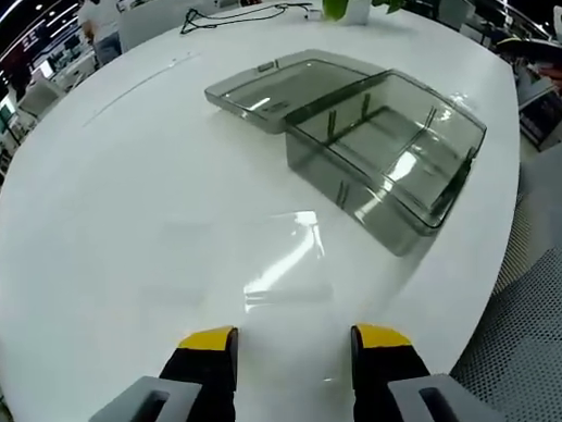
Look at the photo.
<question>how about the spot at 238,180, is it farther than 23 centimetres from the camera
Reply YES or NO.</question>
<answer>NO</answer>
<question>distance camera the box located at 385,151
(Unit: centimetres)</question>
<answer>18.3 centimetres</answer>
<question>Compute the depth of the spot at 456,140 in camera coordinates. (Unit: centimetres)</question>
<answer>17.4 centimetres</answer>
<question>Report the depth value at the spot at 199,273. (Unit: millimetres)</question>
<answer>138 millimetres</answer>
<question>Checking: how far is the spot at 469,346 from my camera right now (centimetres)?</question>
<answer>9.5 centimetres</answer>
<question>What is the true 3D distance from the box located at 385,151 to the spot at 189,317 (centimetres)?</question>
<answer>19.9 centimetres</answer>
